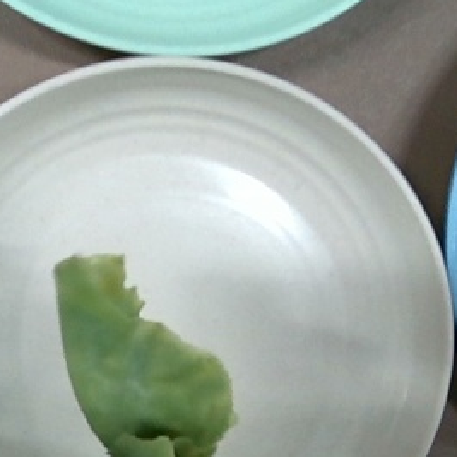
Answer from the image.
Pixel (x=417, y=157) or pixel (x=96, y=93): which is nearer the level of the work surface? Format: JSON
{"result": "pixel (x=417, y=157)"}
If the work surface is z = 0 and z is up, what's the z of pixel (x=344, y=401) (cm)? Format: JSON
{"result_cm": 1.5}
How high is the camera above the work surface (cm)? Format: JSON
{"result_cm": 23.8}
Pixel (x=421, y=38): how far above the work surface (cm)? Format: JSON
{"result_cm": 0.0}
